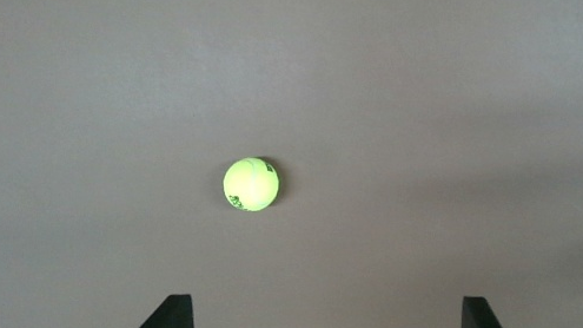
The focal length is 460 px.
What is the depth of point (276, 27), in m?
0.588
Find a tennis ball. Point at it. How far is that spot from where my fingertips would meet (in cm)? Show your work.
Where the fingertips would meet: pixel (327, 323), depth ≈ 16.4 cm
Tennis ball: pixel (251, 179), depth ≈ 56.2 cm
Ahead = object depth − fingertip depth = 56.2 − 16.4 = 39.8 cm
Right of the fingertips ≈ -11.8 cm
Down from the fingertips ≈ -2.6 cm
Straight-line distance = √(ahead² + right² + down²) = √(39.8² + (-11.8)² + (-2.6)²) = 41.6 cm
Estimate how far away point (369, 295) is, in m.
0.637
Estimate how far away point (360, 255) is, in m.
0.629
